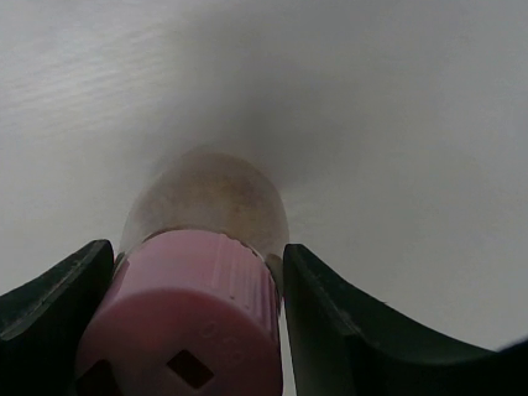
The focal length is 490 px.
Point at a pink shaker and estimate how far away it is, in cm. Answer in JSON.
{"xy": [178, 361], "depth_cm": 10.2}
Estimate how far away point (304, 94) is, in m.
0.205
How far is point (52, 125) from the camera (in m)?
0.206
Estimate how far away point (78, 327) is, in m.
0.110
